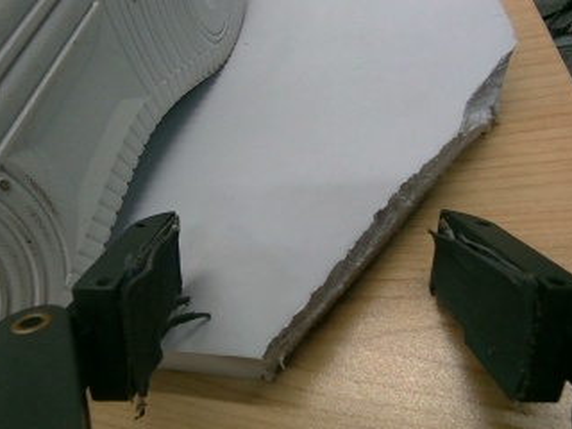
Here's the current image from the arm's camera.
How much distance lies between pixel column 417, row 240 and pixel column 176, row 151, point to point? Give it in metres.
about 0.096 m
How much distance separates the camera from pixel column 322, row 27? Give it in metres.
about 0.178 m
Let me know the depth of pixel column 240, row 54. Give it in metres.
about 0.186 m
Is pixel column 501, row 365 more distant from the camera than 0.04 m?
yes
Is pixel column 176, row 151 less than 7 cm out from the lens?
no
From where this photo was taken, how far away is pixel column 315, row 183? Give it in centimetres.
about 12.1 cm
